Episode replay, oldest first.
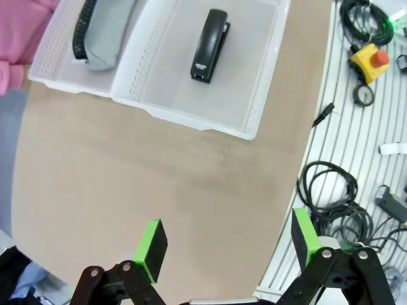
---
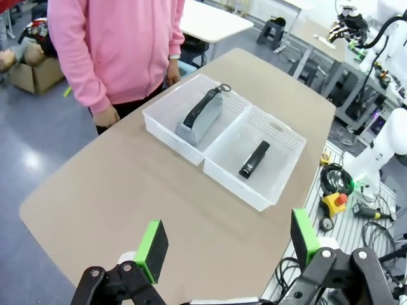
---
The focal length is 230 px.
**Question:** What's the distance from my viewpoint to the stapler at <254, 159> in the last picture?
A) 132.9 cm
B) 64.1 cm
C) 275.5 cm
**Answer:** B)

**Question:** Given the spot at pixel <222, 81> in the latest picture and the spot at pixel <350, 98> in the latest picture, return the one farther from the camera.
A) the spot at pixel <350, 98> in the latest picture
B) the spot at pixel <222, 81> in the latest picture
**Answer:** A)

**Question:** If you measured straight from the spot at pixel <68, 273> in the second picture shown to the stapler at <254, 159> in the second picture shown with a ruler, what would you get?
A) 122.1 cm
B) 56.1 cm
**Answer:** B)

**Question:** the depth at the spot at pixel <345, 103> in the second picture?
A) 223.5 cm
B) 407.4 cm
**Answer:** A)

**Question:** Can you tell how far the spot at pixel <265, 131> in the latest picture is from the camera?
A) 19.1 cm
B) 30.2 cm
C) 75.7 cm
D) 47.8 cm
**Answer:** C)

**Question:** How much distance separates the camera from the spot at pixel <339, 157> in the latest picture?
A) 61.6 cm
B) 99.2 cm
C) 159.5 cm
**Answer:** B)

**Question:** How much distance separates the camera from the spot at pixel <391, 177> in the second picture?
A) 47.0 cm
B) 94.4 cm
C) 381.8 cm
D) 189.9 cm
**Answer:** D)

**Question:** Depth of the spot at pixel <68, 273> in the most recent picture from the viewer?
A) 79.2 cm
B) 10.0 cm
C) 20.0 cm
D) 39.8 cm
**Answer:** D)

